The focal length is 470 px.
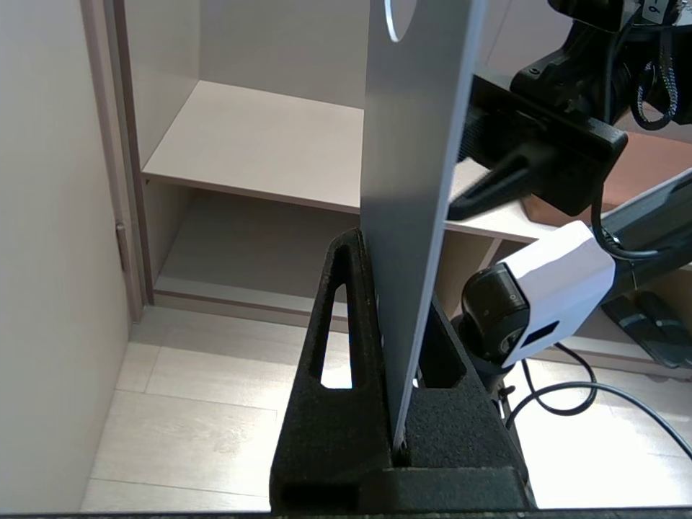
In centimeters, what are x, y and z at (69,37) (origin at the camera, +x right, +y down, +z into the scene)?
(-37.5, -30.0, 61.2)

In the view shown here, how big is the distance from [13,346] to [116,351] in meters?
0.460

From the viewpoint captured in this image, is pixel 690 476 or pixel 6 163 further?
pixel 690 476

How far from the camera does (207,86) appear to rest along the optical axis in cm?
120.2

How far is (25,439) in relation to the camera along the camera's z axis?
57.4 cm

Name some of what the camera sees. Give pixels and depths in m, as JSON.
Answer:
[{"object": "sign", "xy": [414, 166], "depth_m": 0.077}]

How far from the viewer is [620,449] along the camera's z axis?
3.821 feet

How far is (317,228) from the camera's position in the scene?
1.409 metres

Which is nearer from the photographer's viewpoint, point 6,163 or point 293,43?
point 6,163

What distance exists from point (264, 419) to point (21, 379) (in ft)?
1.770

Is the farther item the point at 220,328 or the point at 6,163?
the point at 220,328

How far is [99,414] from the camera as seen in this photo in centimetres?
87.4

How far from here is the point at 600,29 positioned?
0.276m

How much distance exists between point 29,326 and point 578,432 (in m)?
1.192

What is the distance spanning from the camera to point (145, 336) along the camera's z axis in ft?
3.500

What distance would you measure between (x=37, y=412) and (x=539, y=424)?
1.061 metres

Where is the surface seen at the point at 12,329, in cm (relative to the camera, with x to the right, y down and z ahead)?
(-39.2, 8.3, 52.5)

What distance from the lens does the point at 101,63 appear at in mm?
697
